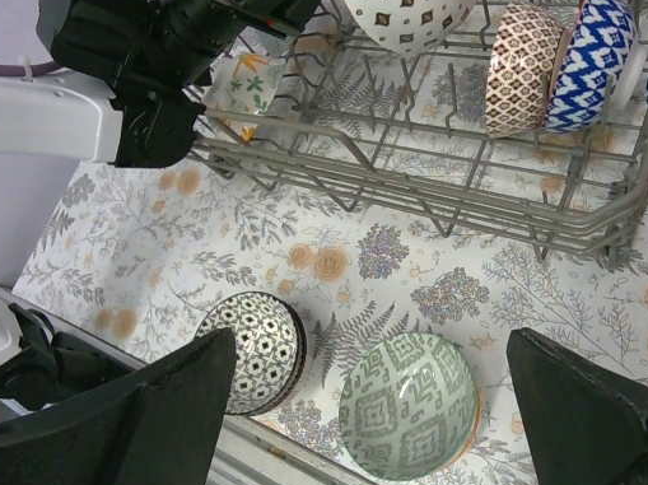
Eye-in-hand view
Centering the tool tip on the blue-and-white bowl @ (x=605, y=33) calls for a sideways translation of 16cm to the right.
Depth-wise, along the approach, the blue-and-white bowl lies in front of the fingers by 27cm.
